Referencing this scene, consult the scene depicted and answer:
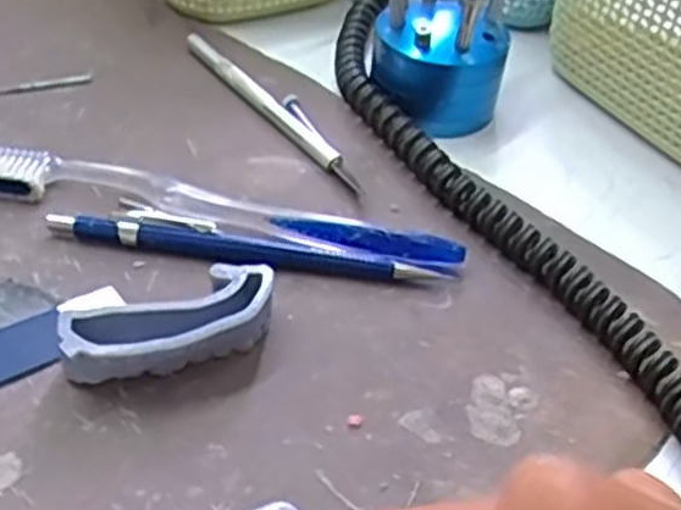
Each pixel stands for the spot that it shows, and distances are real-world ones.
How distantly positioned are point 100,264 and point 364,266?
9.0cm

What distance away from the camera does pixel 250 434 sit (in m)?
0.25

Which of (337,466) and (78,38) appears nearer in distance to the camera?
(337,466)

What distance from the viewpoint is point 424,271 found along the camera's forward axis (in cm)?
30.0

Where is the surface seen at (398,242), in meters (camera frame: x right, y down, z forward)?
(0.020, -0.004, 0.302)

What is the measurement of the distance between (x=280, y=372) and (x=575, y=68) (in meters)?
0.23

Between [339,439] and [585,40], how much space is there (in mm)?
236

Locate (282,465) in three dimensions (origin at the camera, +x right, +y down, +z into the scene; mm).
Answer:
(-16, 59, 240)

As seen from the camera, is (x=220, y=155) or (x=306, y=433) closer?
(x=306, y=433)

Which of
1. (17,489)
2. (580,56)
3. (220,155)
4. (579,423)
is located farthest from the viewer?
(580,56)

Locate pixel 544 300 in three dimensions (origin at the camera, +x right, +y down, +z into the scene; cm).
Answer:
(7.2, 1.6, 30.0)

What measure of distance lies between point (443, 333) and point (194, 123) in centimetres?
15.0

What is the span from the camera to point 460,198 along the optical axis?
33.0cm

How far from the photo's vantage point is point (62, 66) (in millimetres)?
388

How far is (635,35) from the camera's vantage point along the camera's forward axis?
364 millimetres

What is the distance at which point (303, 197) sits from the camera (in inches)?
13.17

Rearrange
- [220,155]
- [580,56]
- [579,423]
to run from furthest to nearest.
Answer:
[580,56]
[220,155]
[579,423]

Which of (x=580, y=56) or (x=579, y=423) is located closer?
(x=579, y=423)

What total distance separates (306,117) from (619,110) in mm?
143

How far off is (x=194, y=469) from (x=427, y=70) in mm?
199

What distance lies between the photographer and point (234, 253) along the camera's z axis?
0.982ft

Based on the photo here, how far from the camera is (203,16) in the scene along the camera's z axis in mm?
430

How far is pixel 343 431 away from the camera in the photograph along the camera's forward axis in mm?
251
